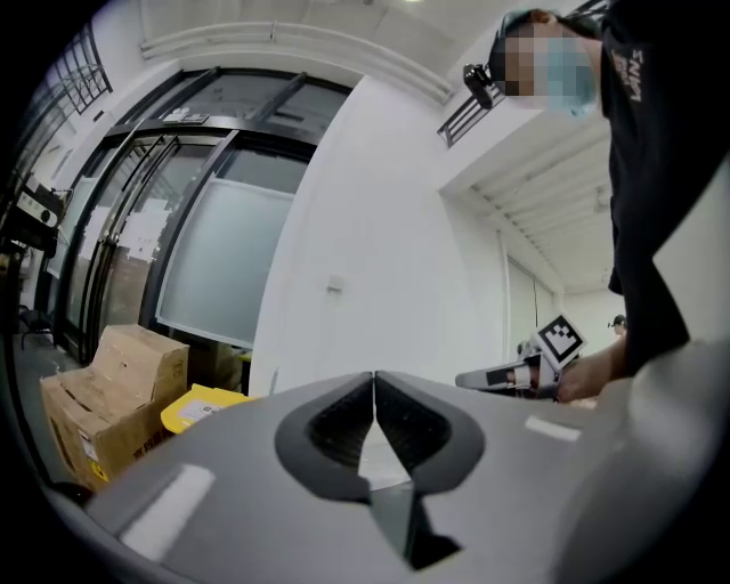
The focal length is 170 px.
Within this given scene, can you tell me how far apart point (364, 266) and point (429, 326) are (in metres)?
0.647

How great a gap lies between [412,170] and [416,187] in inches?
8.17

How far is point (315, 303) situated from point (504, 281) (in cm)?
211.6

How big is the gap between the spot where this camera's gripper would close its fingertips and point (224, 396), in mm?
945

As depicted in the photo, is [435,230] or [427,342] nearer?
[427,342]

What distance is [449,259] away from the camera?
4.608 feet

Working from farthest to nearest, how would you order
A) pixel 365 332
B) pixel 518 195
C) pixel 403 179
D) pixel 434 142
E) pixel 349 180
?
pixel 434 142 > pixel 518 195 > pixel 403 179 > pixel 349 180 > pixel 365 332

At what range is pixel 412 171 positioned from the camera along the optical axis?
1402 mm

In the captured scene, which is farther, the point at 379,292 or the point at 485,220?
the point at 485,220

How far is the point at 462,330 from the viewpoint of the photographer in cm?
135.4

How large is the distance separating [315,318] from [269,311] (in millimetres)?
244

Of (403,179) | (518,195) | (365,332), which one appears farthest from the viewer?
(518,195)

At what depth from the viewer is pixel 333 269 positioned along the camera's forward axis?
996mm

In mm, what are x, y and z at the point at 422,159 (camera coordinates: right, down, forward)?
(567, -1381, 1511)

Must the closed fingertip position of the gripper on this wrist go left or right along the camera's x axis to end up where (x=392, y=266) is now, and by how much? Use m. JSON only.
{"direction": "right", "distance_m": 0.158}

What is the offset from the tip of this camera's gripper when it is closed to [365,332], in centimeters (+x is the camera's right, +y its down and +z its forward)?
(-2.6, 20.1, 90.7)

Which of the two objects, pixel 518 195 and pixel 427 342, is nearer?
pixel 427 342

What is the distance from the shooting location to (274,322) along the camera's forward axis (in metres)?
0.814

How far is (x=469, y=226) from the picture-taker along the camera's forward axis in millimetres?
1626

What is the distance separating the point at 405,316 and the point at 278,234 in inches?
44.33

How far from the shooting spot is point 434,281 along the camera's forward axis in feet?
4.229

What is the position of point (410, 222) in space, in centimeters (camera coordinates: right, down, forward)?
(32.4, -52.7, 127.8)

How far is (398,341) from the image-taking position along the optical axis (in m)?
1.095

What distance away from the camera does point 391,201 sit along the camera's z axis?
1.240m

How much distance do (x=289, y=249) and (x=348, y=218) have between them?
1.427ft

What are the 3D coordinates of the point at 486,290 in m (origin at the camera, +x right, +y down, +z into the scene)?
(1.226, 0.001, 1.591)

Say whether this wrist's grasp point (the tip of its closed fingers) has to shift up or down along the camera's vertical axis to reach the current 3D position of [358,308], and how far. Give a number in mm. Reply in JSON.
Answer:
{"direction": "down", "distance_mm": 56}
